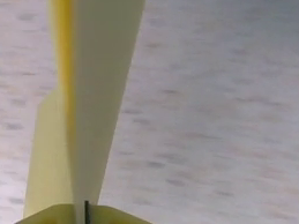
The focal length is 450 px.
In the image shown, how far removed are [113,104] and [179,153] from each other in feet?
0.122

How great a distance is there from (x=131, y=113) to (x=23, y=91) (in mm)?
54

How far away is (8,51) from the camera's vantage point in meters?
0.214

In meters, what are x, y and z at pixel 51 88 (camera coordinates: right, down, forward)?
(-0.047, -0.011, 0.214)

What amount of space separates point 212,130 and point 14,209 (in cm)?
10.4

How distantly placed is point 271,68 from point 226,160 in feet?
0.147

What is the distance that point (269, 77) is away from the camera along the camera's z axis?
0.680 feet

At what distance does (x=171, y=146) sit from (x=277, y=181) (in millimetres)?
48

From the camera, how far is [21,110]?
21.7cm

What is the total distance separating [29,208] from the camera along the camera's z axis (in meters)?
0.222

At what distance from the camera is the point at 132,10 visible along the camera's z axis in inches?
8.17

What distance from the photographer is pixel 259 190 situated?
8.38 inches

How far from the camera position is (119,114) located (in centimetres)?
21.4

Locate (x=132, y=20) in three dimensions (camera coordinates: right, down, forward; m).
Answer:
(-0.008, -0.043, 0.208)

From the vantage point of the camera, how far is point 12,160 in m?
0.220

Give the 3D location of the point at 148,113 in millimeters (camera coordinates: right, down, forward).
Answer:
(-1, 1, 213)

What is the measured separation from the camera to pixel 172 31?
0.208 meters

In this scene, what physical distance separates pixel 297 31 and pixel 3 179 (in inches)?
6.02
